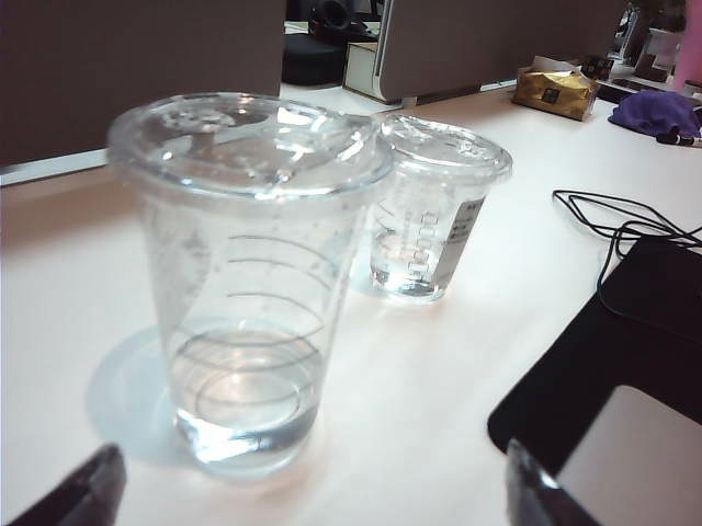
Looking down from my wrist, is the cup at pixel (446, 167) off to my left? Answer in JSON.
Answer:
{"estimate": false}
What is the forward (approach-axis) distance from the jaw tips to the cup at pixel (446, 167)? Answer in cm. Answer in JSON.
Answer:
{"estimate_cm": 23.0}
